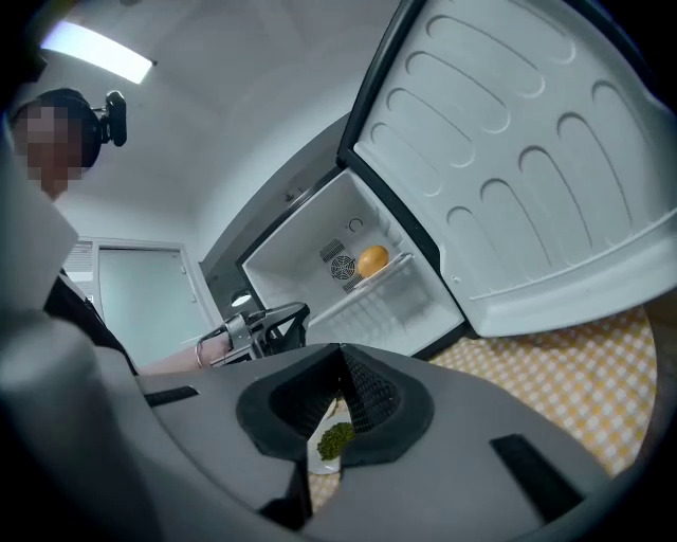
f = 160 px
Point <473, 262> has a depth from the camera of 18.9 cm.
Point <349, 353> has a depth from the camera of 9.2 cm.
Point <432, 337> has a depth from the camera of 30.5 cm.
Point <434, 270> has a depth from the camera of 28.9 cm.
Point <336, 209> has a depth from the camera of 43.9 cm.
